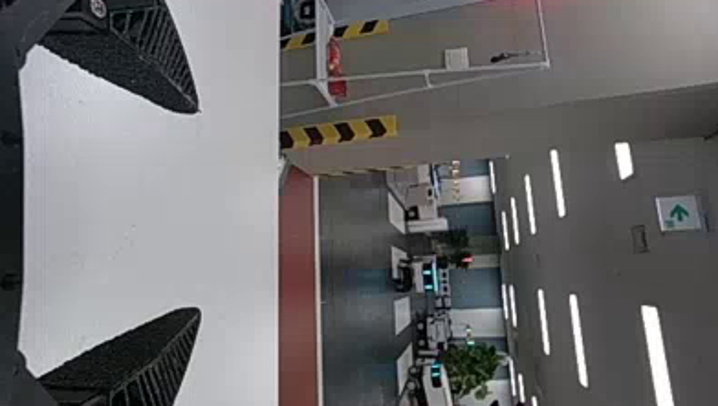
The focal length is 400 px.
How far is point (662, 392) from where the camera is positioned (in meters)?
3.310

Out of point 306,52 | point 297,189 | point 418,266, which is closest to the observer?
point 306,52

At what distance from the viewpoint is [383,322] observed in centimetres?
560.6

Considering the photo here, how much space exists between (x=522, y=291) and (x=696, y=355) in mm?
6285

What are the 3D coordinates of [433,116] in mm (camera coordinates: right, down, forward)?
(408, -479, 2201)

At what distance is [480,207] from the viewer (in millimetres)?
10391

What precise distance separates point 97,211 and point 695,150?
136.10 inches

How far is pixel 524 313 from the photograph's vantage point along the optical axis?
892.6cm

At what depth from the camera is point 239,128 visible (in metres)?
0.533

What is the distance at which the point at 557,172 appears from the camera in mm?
5990

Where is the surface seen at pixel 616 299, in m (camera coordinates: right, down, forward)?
(2.785, 1.043, 4.278)

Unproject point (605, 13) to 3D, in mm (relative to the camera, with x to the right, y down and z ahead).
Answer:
(1278, -984, 2069)

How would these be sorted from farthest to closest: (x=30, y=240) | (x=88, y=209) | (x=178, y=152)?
(x=178, y=152) → (x=88, y=209) → (x=30, y=240)

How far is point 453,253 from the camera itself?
1035.4 centimetres

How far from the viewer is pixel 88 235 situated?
0.302m

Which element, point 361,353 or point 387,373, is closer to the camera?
point 361,353

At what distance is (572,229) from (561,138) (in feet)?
11.957

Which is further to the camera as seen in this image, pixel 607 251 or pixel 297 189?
pixel 607 251

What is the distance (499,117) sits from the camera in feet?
7.125

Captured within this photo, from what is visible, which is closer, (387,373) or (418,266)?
(387,373)

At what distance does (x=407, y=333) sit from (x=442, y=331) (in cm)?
238.6

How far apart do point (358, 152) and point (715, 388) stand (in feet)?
9.501

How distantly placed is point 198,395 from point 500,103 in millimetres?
2068
